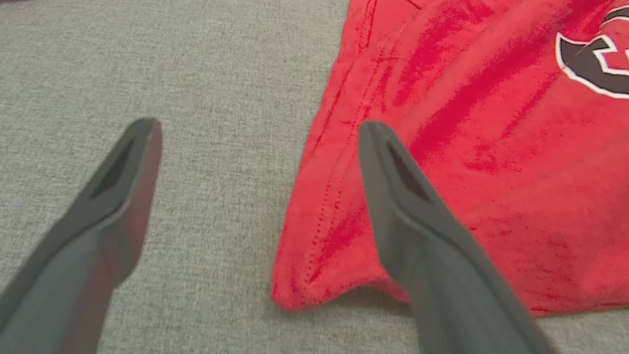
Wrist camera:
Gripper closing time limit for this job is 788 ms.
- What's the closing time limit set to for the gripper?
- 788 ms.
- From the camera's point of view, which is nearer: the spot at <336, 111> or the spot at <551, 45>?
- The spot at <336, 111>
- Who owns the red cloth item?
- The photo can't tell us who owns it.
- Distance of the spot at <379, 49> from the lens? Measure in centimeters. Round it. Spell it out.
- Twenty-seven centimetres
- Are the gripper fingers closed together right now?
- No, there's a wide gap between them.
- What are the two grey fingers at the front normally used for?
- Gripping and picking things up.
- What distance separates the red shirt near <506, 165> from the camera? Measure in centimeters. Round it. Spell it out.
- Twenty-three centimetres
